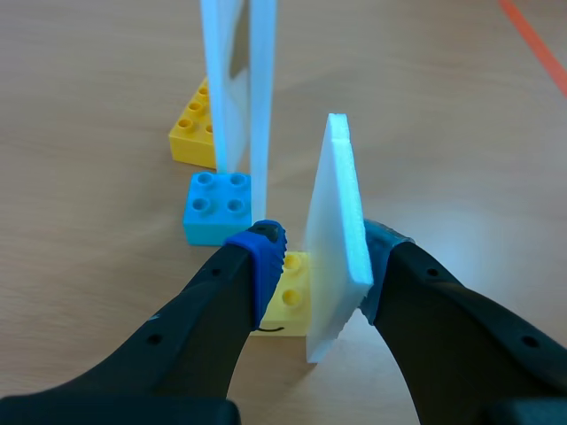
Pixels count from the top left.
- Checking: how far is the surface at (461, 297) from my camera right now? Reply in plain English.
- The distance between the lens and the surface at (461, 297) is 92 millimetres.
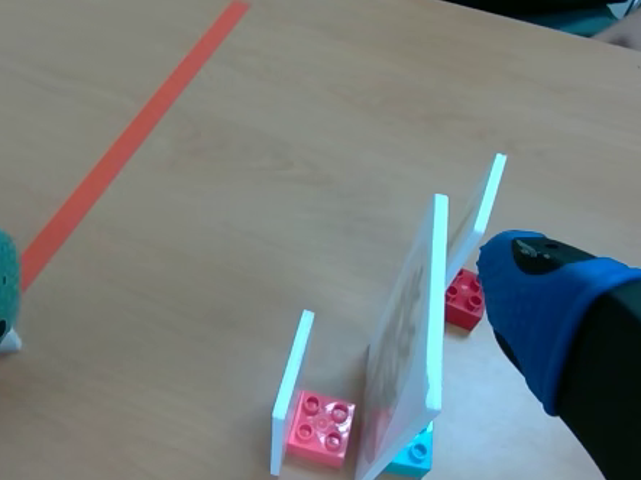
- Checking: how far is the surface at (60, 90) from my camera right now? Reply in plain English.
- The distance between the lens and the surface at (60, 90) is 478 millimetres.
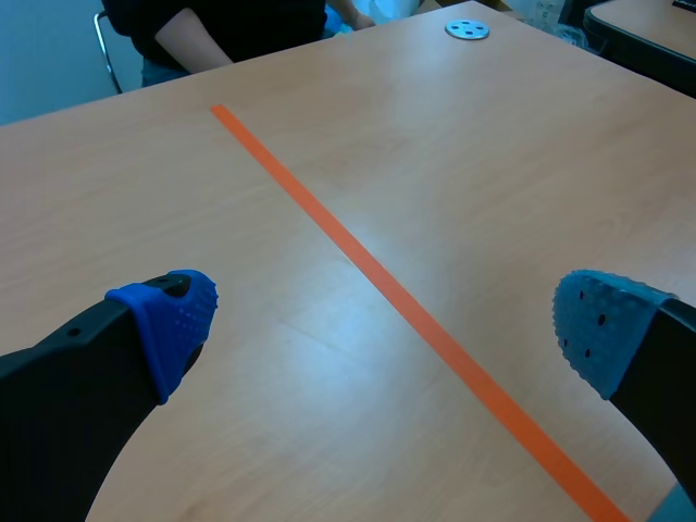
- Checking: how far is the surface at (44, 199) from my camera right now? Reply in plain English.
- The distance between the lens and the surface at (44, 199) is 428 millimetres.
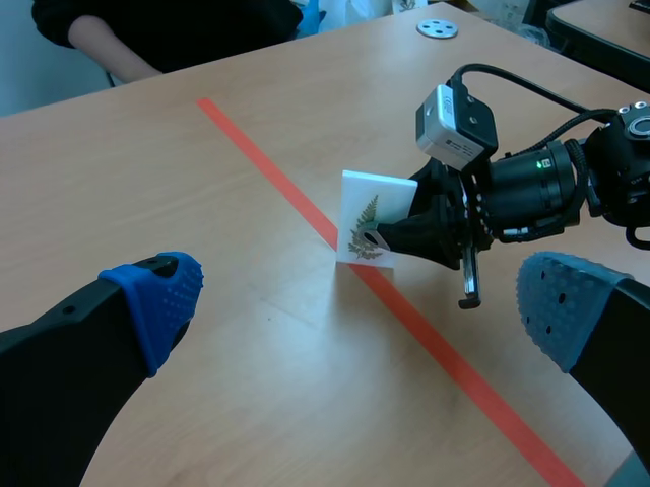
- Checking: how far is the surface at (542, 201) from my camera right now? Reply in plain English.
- The distance between the lens and the surface at (542, 201) is 258 millimetres.
